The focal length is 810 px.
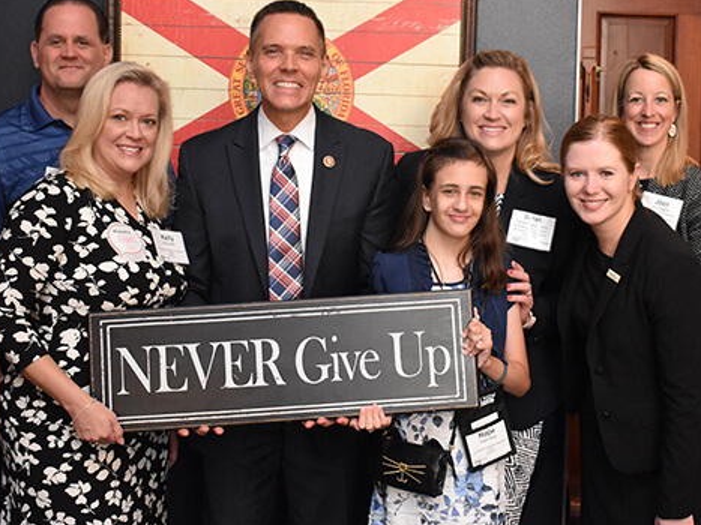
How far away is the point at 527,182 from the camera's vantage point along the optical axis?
239 centimetres

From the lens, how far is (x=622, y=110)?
243 centimetres

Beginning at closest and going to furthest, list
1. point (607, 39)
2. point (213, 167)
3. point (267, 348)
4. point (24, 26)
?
point (267, 348) < point (213, 167) < point (24, 26) < point (607, 39)

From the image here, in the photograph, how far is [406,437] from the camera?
2035 millimetres

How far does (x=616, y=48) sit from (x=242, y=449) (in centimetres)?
254

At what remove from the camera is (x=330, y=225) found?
2232 millimetres

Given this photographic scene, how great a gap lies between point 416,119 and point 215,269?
998 mm

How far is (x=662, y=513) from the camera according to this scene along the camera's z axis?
6.03 ft

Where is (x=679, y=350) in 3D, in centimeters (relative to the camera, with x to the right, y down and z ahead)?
(76, 20, 181)

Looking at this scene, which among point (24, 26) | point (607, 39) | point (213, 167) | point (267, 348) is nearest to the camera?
point (267, 348)

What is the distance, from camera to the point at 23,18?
9.27ft

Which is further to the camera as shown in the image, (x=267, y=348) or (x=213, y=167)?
(x=213, y=167)

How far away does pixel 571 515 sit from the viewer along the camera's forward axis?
351cm

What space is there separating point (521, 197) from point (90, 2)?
1.44m

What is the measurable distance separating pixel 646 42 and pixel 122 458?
2.87 m

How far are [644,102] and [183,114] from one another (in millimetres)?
1551

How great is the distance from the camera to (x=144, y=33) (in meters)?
2.86

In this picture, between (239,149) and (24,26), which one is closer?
(239,149)

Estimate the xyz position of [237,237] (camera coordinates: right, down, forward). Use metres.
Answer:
(-0.30, -0.07, 2.23)

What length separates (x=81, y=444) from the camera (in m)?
1.98

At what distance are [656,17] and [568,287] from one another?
2.05 meters

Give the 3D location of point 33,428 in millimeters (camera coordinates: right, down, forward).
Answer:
(-740, 390, 1988)
